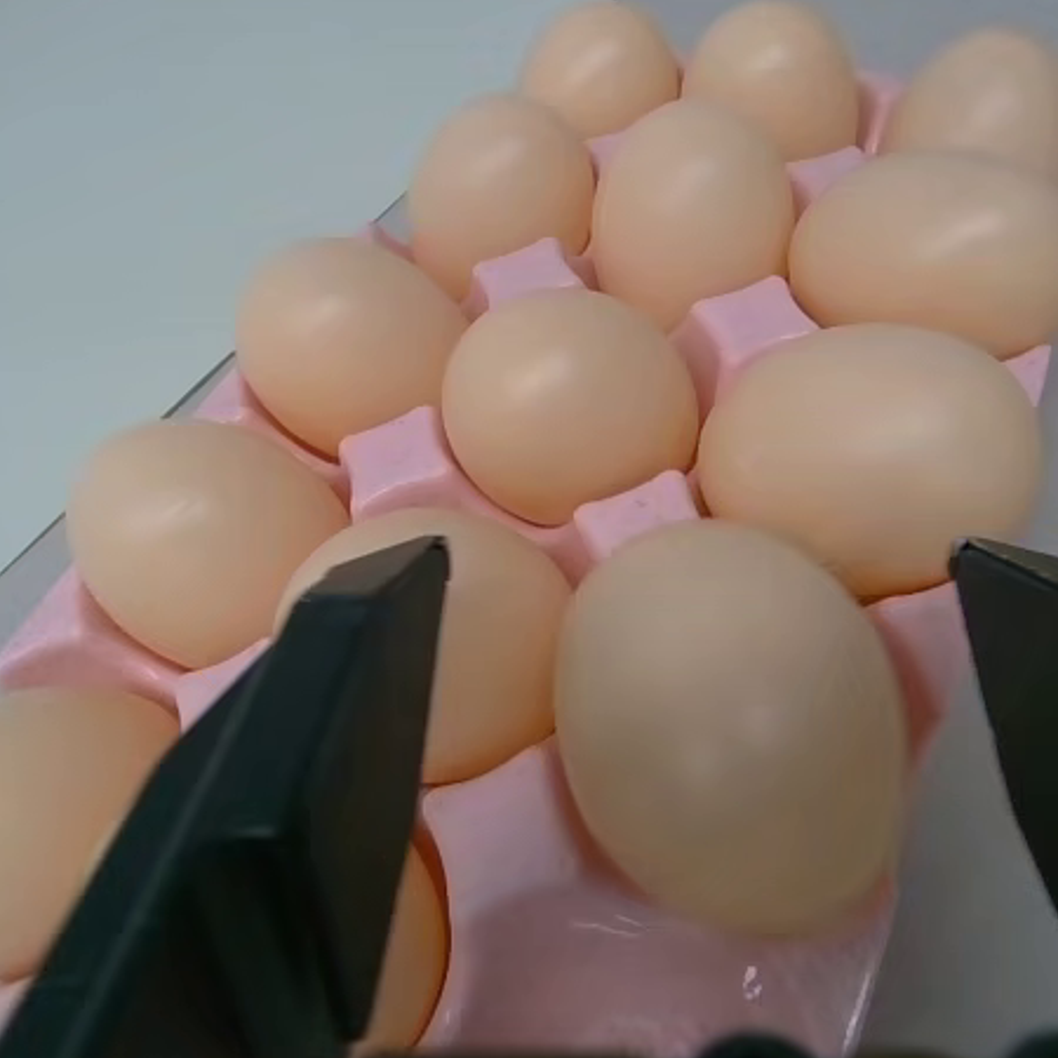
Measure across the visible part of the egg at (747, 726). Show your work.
Real size ≈ 4.0 cm
Endpoints: (558, 726), (901, 726)
Size in pixels = 901 − 558 = 343 px
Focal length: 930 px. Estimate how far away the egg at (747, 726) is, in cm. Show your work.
Distance = focal length × real size ÷ size in pixels = 930 × 4.0 ÷ 343 = 10.8 cm
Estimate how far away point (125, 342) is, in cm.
24.1
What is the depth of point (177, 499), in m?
0.14
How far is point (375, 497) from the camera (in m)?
0.15
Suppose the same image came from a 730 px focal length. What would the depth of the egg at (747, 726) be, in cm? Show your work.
Distance = focal length × real size ÷ size in pixels = 730 × 4.0 ÷ 343 = 8.5 cm
